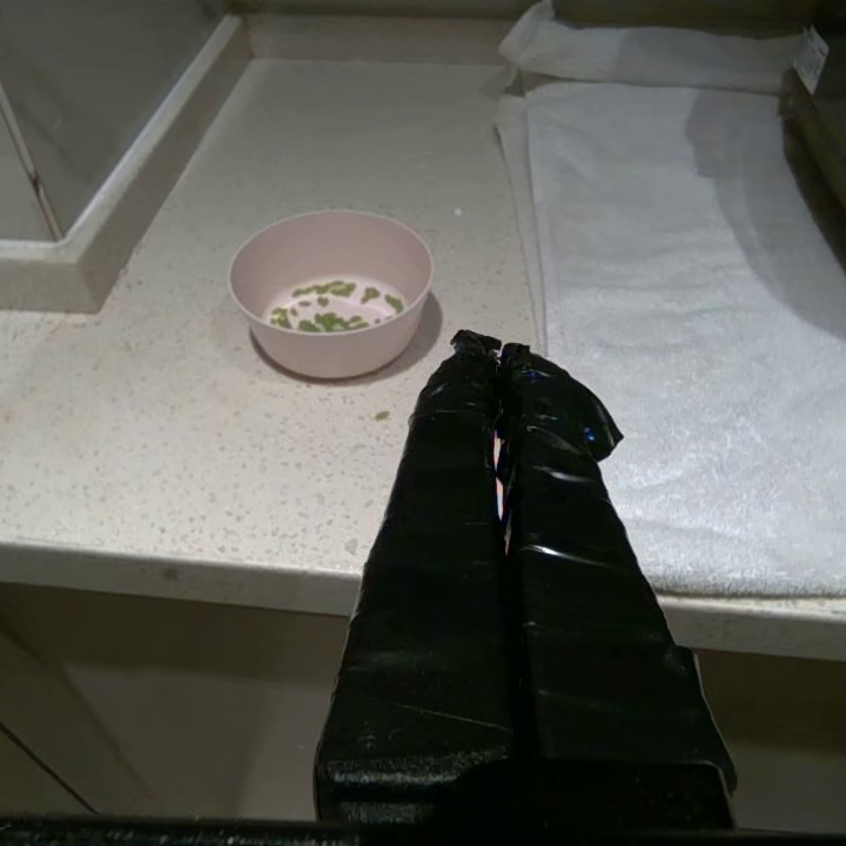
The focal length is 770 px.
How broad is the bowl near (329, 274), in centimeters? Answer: Something like 11.6cm.
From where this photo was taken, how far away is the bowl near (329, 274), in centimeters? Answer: The camera is 50.6cm from the bowl near (329, 274).
